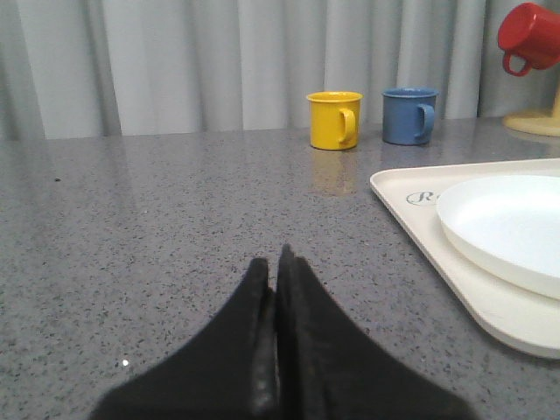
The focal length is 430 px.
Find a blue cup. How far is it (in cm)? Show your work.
Position in the image: (409, 116)
Endpoints: (382, 116), (434, 116)
Size in the image = 434 - 382 = 52 px
Physical size ≈ 7.5 cm
Distance from the camera = focal length * physical size / size in the image = 430 * 7.5 / 52 = 62.0 cm
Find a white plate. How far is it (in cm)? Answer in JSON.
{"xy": [512, 223], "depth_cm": 35.6}
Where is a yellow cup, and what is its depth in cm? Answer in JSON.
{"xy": [334, 119], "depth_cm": 57.0}
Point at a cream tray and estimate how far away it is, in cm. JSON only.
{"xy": [398, 187], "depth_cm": 44.2}
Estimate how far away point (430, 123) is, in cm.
57.1
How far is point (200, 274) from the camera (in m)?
0.304
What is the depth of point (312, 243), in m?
0.340
